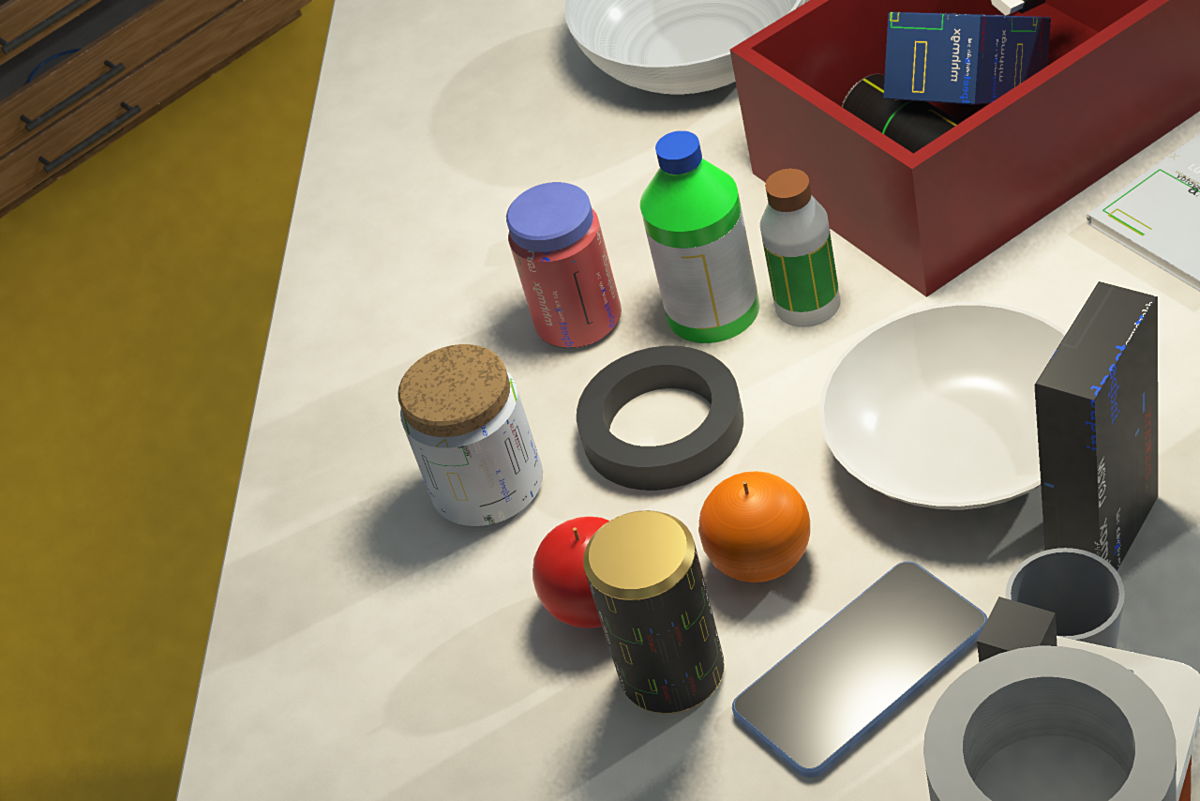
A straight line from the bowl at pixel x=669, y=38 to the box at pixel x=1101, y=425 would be 2.3 ft long.
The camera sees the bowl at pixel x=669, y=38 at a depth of 5.7 ft.
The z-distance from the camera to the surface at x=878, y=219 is 4.8 ft.
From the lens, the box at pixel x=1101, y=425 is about 3.8 ft away.
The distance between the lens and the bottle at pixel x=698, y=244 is 4.6 ft.
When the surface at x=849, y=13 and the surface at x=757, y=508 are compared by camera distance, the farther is the surface at x=849, y=13.
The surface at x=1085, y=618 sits 4.0 ft from the camera.
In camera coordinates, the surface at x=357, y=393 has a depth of 5.0 ft.
